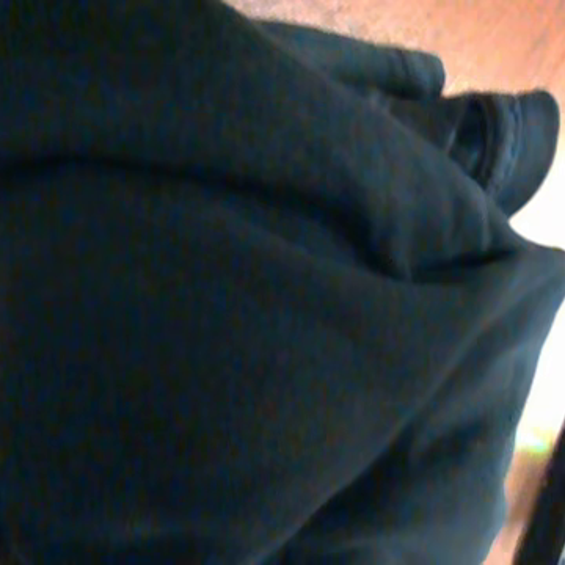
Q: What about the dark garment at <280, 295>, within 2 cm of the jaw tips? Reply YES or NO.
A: NO
